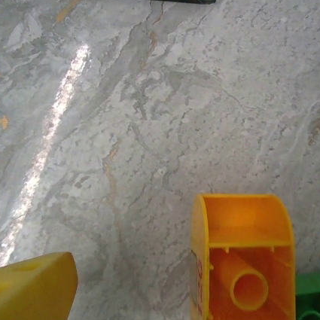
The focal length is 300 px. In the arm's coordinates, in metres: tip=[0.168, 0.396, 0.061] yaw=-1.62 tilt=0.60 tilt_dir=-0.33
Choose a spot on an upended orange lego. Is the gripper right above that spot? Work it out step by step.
Upended orange lego: at (241, 262)
Spot straight below the gripper: (197, 262)
Offset right in the picture ≈ 0.016 m
Offset up in the picture ≈ -0.002 m
Picture right, in the arm's axes = (cos(yaw), sin(yaw)) = (cos(-1.62), sin(-1.62)) = (-0.049, -0.999)
Picture up, in the arm's axes = (-sin(yaw), cos(yaw)) = (0.999, -0.049)
Move = offset right × picture right + offset up × picture up = 0.016 × (-0.049, -0.999) + (-0.002) × (0.999, -0.049) = (-0.003, -0.016) m
Target = tip + move = (0.168, 0.396) + (-0.003, -0.016) = (0.165, 0.380) m
Distance to move = √((-0.003)² + (-0.016)²) = 0.016 m
Lined up (within 0.02 m)? 0.016 < 0.02, so yes
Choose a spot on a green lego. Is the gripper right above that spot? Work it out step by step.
Green lego: at (309, 315)
Spot straight below the gripper: (197, 262)
Offset right in the picture ≈ 0.052 m
Offset up in the picture ≈ -0.030 m
Picture right, in the arm's axes = (cos(yaw), sin(yaw)) = (cos(-1.62), sin(-1.62)) = (-0.049, -0.999)
Picture up, in the arm's axes = (-sin(yaw), cos(yaw)) = (0.999, -0.049)
Move = offset right × picture right + offset up × picture up = 0.052 × (-0.049, -0.999) + (-0.030) × (0.999, -0.049) = (-0.033, -0.050) m
Target = tip + move = (0.168, 0.396) + (-0.033, -0.050) = (0.135, 0.346) m
Distance to move = √((-0.033)² + (-0.050)²) = 0.060 m
Lined up (within 0.02 m)? 0.060 ≥ 0.02, so no
